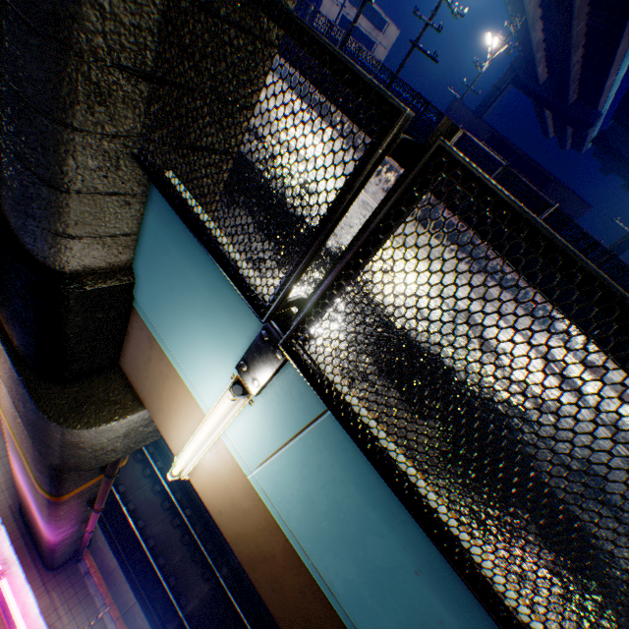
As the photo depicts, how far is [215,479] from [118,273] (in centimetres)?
211

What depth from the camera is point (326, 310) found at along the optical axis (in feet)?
4.87

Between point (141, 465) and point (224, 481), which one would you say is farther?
point (141, 465)

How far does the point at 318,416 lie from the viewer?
189cm

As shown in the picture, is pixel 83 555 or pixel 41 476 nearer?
pixel 41 476

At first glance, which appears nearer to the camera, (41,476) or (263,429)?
(263,429)

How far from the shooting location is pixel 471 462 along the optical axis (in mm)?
4141

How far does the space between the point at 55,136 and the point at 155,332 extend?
1678mm

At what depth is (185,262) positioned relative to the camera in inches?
91.6

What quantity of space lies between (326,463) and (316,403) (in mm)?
412

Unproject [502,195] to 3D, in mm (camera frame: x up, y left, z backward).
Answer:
(354, -559, -934)

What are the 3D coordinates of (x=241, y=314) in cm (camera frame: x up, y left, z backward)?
(0, 49, -209)

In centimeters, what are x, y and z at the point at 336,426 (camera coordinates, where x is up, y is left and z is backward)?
(-65, -13, -183)

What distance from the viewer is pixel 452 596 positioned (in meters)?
1.64

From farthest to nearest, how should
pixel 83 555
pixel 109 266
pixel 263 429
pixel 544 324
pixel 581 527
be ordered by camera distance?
1. pixel 83 555
2. pixel 544 324
3. pixel 581 527
4. pixel 109 266
5. pixel 263 429

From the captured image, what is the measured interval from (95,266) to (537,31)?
52.4m

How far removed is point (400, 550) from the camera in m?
1.78

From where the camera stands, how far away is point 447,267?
8.90m

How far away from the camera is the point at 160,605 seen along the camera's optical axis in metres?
14.4

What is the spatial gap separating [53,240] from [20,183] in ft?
1.28

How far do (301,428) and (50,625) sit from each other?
1754cm

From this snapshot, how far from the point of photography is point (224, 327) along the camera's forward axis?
224cm

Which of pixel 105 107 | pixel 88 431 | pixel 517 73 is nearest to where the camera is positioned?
pixel 105 107
